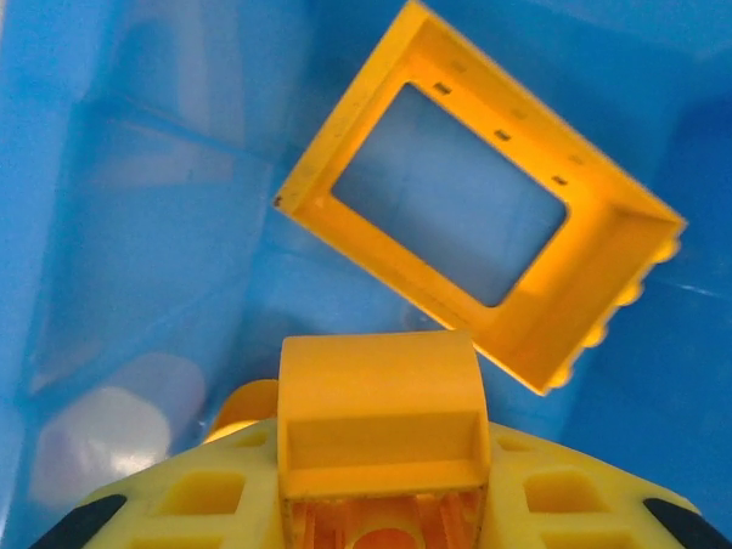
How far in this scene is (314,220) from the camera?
14.0cm

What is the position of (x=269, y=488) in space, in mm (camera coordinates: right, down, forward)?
(-13, 30, 67)

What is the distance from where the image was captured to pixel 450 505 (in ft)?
0.199

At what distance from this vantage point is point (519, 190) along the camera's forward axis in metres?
0.159

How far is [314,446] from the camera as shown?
0.218ft

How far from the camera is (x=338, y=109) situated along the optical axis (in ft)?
0.406

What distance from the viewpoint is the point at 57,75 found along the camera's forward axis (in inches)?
2.10

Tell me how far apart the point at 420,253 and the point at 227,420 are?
0.277ft

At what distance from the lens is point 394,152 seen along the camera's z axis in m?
0.157

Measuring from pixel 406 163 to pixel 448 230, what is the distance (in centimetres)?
2.6

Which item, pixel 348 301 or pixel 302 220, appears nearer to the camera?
pixel 302 220

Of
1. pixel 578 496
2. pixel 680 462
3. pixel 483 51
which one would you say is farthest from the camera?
pixel 483 51

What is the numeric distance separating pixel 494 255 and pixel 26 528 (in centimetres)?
13.9

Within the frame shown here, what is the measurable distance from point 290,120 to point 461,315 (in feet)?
0.280

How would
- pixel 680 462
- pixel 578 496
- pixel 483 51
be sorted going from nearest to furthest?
pixel 578 496 → pixel 680 462 → pixel 483 51

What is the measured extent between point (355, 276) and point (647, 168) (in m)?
0.106

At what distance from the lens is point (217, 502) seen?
0.065m

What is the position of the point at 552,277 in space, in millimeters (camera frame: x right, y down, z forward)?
(64, 1, 162)

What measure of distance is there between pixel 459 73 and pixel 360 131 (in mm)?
35

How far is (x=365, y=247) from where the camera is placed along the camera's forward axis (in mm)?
155

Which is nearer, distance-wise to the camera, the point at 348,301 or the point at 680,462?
the point at 680,462

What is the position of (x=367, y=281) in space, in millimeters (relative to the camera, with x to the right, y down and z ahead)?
(1, 2, 163)
